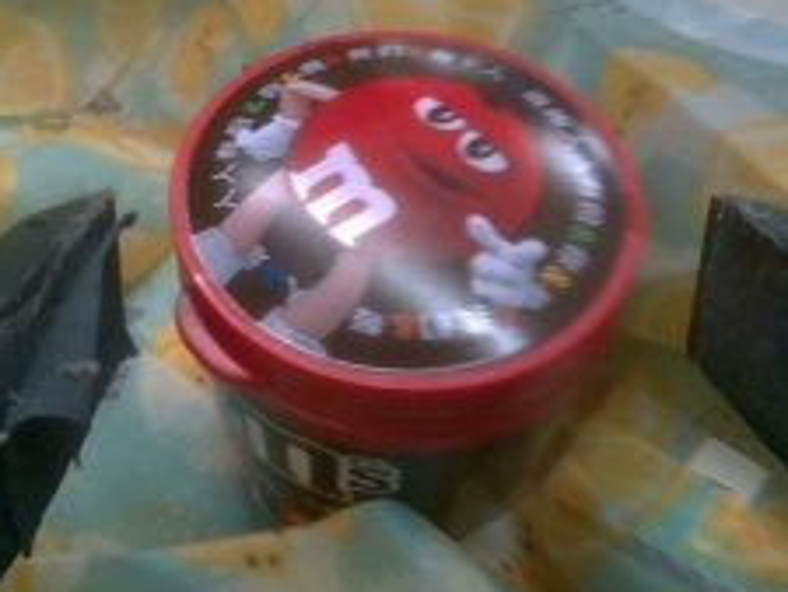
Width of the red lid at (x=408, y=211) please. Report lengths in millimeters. About 58mm
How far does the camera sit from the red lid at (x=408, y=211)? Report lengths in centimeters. About 9.9cm
